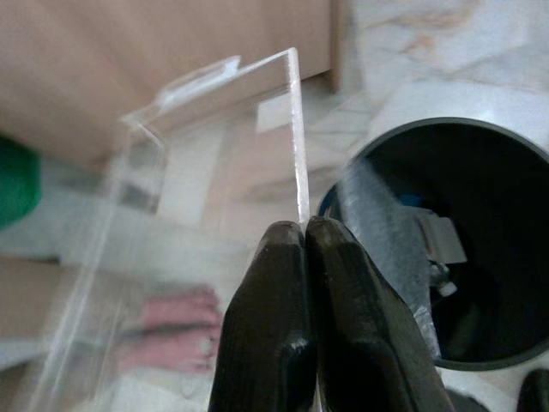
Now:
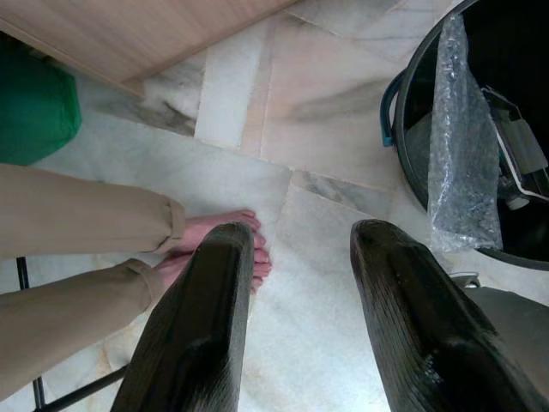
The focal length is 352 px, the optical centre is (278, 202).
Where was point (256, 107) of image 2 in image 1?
[217, 188]
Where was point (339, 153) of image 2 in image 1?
hidden
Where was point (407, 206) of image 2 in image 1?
hidden
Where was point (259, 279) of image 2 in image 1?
hidden
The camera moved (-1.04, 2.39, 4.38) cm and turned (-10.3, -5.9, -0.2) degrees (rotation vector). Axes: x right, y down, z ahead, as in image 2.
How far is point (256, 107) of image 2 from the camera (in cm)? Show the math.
In image 1: (217, 188)
Lens distortion: small
Corrected for the turn = (217, 188) rotated by (10.3, 5.9, 0.2) degrees = (253, 124)
Disparity in y = 124 - 107 = 17 px
Pixels from centre = 124 - 202 = -78 px
Depth = (focal length × move down - pixels from centre × move ahead) / disparity = (352 × 2.39 - (-78) × 4.38) / 17 = (841.28 - (-341.64)) / 17 = 1182.92 / 17 = 69.6 cm
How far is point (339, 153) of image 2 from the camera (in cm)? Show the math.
In image 1: hidden, so can't triangulate
Estimated depth ≈ 65.4 cm
